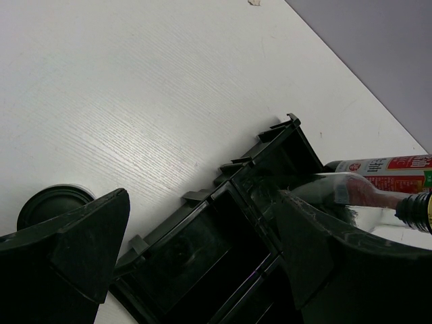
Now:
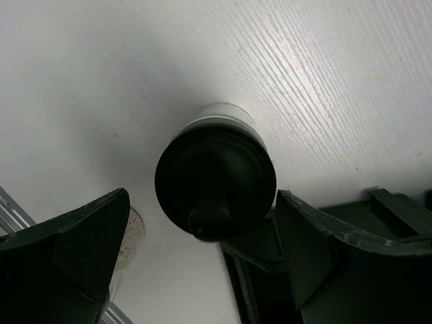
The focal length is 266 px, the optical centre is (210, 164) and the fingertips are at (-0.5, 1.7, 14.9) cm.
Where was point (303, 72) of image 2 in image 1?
[105, 146]
